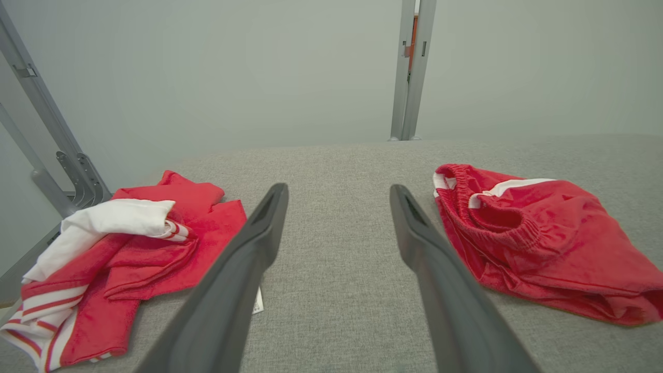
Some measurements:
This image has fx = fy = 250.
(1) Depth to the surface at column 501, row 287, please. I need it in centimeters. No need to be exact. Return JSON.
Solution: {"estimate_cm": 20}
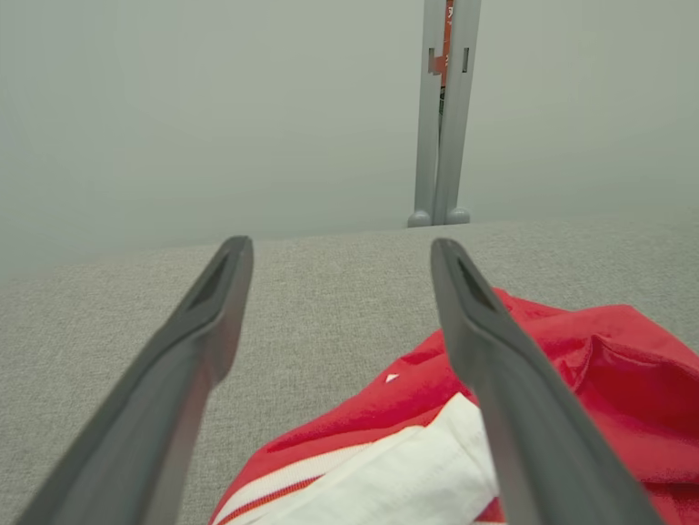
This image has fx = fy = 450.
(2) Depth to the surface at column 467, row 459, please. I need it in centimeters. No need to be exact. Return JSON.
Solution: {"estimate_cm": 18}
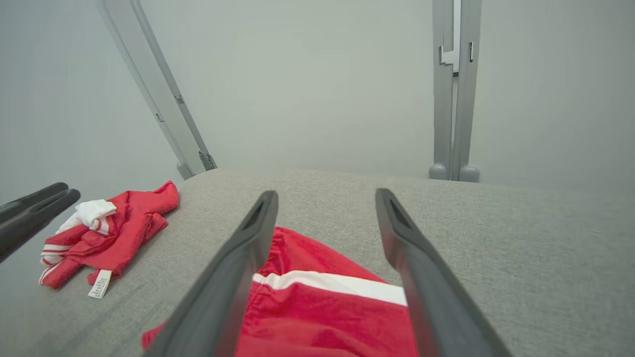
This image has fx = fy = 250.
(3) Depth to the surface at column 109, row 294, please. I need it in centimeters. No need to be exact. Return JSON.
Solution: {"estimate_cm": 27}
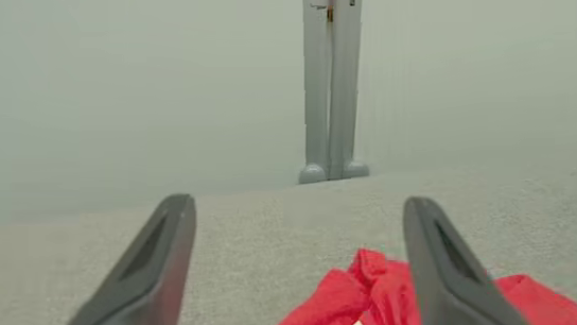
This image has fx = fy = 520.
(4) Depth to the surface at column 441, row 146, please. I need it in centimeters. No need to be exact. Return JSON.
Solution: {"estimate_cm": 80}
